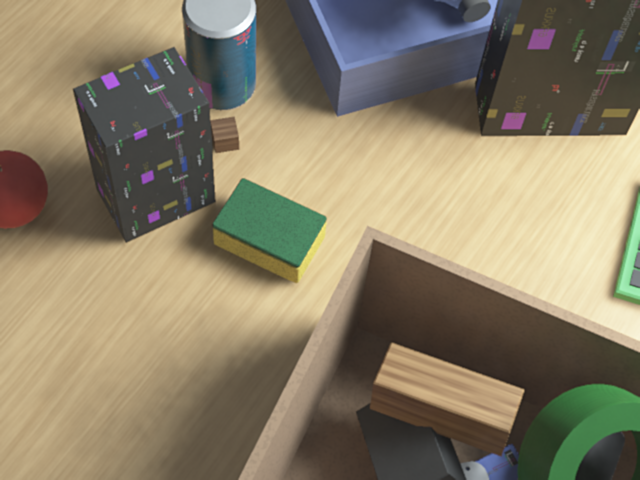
Check whether the distance from the camera to the box located at 148,142 is below 0.4 m.

No.

Is the can located at 221,49 less than 2 m away from where the picture was taken?

Yes.

camera to the block located at 225,134 distance pls

Around 1.112 m.

How far from the camera would you say the sponge located at 269,230 is?

Around 1.049 m.

Along the viewing direction, how far away is point 211,153?

Around 1.027 m.

Estimate the true distance between the can located at 221,49 and the box located at 148,142.

Around 0.145 m.

